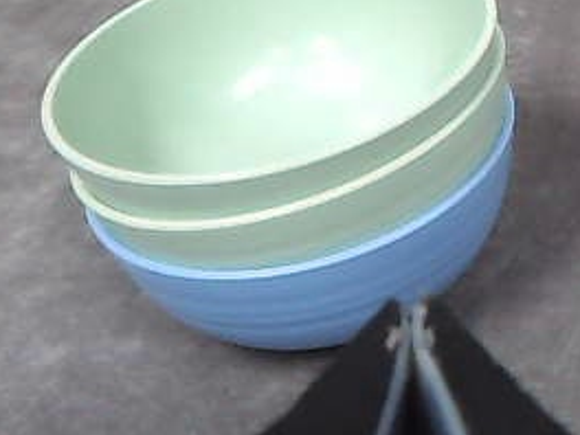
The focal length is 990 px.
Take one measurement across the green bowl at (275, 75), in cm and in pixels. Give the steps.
True size ≈ 12.7 cm
Edges: (56, 151), (494, 5)
Size in pixels = √((494 - 56)² + (151 - 5)²) = 462 px
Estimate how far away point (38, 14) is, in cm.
57.9
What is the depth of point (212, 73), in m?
0.356
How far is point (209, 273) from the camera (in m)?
0.263
